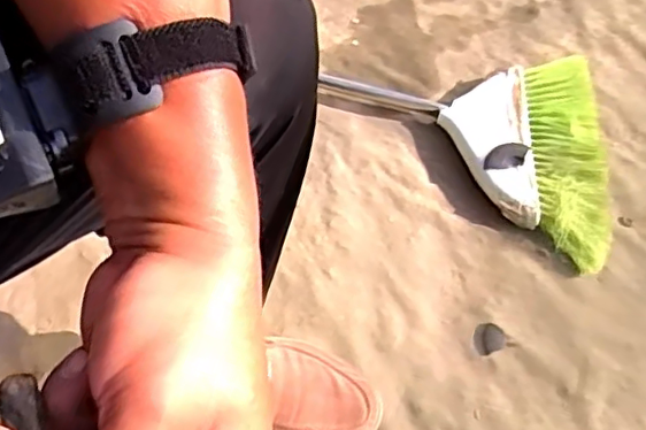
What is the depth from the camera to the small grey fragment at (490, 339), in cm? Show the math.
Edge pixels: (473, 339), (508, 339)
True size across the view ~ 3.8 cm
Apparent size = 508 - 473 = 35 px
Focal length ~ 680 px
Depth = focal length * true size / apparent size = 680 * 3.8 / 35 = 73.8 cm
